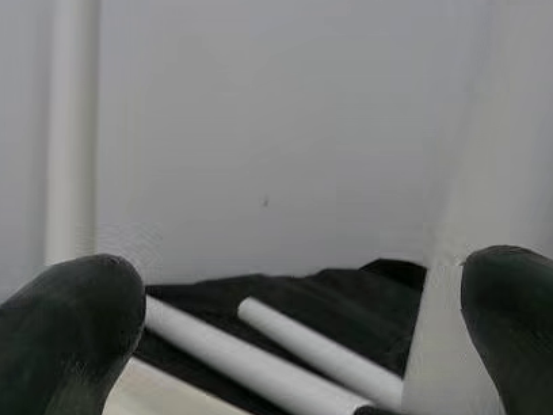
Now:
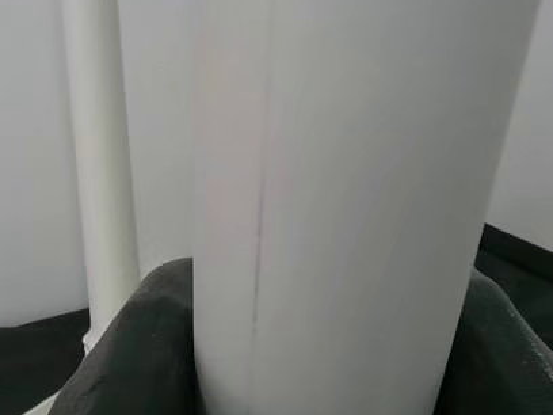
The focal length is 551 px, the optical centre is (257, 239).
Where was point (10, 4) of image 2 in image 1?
out of view
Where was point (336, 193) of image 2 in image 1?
out of view
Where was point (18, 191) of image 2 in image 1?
out of view
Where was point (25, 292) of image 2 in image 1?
out of view
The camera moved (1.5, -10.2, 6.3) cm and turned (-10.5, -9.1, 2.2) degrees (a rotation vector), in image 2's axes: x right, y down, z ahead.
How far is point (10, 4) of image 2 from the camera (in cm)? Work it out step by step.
Match in image 1: out of view, so can't triangulate
Depth by eye ~ 37.9 cm
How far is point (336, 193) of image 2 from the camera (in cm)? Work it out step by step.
Match in image 1: out of view, so can't triangulate
Depth by eye ~ 5.4 cm
